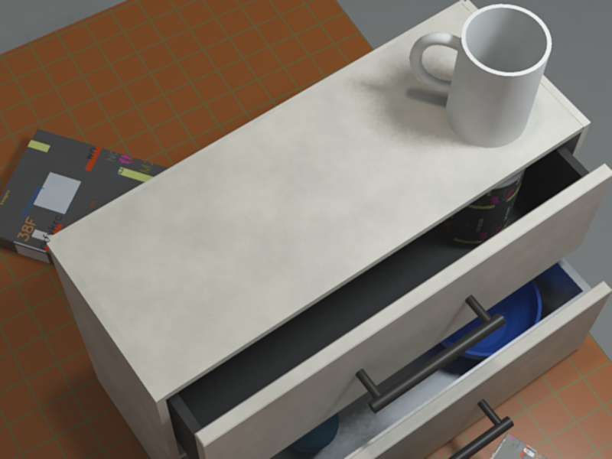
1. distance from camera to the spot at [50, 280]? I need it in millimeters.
1197 mm.
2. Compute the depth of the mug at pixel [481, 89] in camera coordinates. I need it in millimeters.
883 mm.
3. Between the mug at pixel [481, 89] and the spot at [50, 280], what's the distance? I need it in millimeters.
531 mm.
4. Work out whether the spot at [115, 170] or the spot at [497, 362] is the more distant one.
The spot at [115, 170].
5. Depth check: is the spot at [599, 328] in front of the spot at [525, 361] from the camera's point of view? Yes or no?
No.
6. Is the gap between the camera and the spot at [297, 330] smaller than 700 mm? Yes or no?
No.
